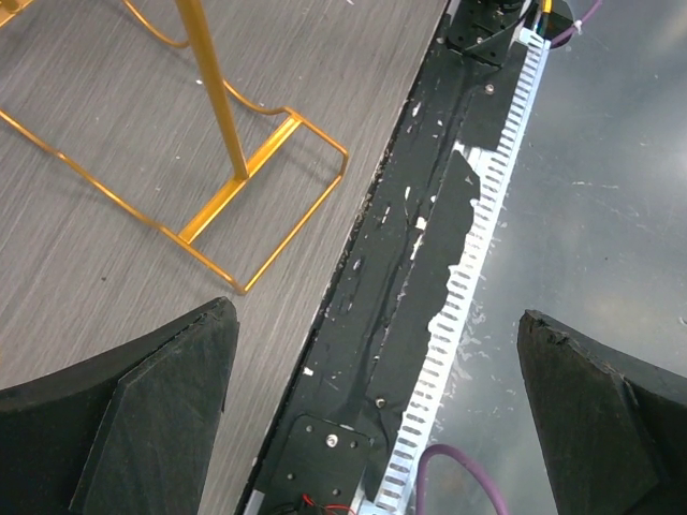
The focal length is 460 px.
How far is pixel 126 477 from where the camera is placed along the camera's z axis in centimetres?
8.9

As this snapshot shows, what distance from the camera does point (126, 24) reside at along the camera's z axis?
464mm

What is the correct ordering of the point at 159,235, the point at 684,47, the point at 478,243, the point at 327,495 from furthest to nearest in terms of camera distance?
1. the point at 684,47
2. the point at 478,243
3. the point at 159,235
4. the point at 327,495

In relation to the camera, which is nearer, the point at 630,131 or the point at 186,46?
the point at 186,46

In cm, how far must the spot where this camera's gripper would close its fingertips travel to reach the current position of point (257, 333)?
28.4

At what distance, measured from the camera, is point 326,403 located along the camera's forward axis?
0.408 meters

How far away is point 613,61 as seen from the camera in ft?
1.741

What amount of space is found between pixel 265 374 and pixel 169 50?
1.057 feet

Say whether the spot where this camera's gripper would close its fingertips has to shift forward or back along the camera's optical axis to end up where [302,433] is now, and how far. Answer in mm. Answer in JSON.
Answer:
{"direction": "forward", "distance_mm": 249}

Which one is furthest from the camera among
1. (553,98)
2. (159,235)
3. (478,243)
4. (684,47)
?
(684,47)

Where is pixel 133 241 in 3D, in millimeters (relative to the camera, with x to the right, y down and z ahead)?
(-181, -13, 420)

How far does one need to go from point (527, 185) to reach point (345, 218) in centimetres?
20.0

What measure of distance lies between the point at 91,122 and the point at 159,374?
1.355 feet

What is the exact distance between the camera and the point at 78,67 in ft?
1.473

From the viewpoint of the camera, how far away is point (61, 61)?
44.8 centimetres

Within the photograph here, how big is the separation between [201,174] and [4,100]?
6.95 inches

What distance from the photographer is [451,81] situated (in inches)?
19.51

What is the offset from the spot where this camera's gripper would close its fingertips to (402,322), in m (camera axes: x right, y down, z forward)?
(0.044, 0.042, 0.282)

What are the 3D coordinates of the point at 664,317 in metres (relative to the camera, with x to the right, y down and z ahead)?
(0.345, 0.064, 0.464)

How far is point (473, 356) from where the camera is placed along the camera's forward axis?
16.95 inches

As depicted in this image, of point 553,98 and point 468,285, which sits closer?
point 468,285

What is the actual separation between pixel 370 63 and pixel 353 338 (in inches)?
11.29

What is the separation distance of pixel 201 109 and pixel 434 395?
1.135ft

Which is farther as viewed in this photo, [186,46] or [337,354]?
[186,46]

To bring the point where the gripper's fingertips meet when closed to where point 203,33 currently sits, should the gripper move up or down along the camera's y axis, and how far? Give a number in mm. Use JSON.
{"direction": "up", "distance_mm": 120}

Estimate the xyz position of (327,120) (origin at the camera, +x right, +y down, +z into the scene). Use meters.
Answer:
(-0.015, -0.137, 0.468)

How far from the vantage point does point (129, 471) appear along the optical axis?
9.0cm
